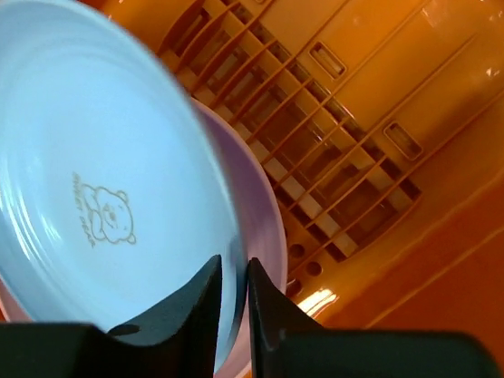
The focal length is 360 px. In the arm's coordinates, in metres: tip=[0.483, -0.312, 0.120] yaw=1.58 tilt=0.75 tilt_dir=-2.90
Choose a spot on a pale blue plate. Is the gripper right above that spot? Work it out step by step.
Pale blue plate: pixel (85, 180)
Where the gripper would land: (233, 261)
Offset right in the image ≈ -0.080 m
Offset up in the image ≈ 0.032 m
Image right, in the arm's axes = (cos(yaw), sin(yaw)) = (cos(1.58), sin(1.58)) = (-0.009, 1.000)
Image up, in the arm's axes = (-sin(yaw), cos(yaw)) = (-1.000, -0.009)
Move = offset right * image right + offset up * image up = -0.080 * (-0.009, 1.000) + 0.032 * (-1.000, -0.009) = (-0.031, -0.080) m
Goal = tip + move = (0.483, -0.312) + (-0.031, -0.080) = (0.452, -0.392) m
Distance to move = sqrt((-0.031)^2 + (-0.080)^2) = 0.086 m
Lined up (within 0.02 m)? 0.086 >= 0.02, so no
